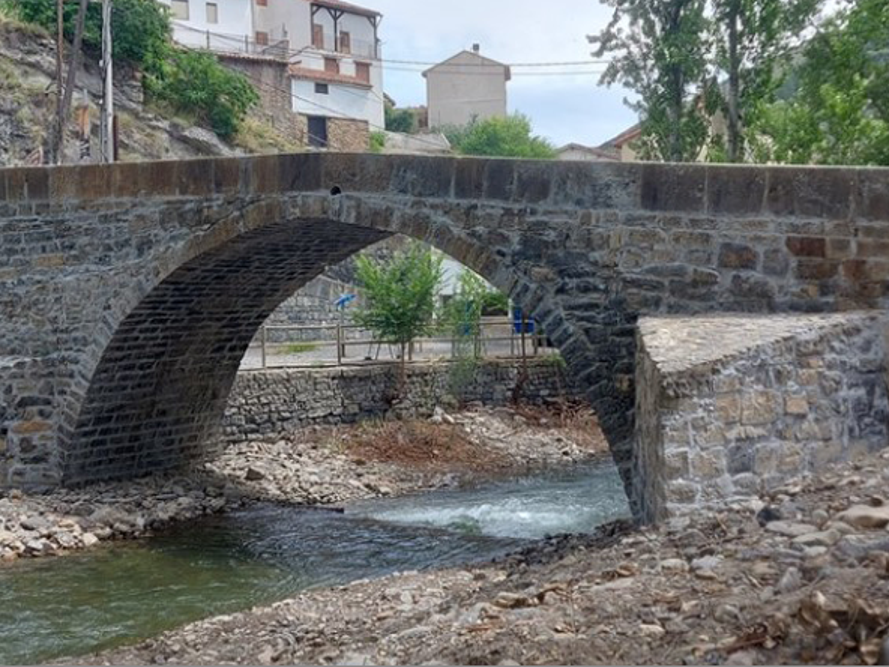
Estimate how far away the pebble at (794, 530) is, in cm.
639.6
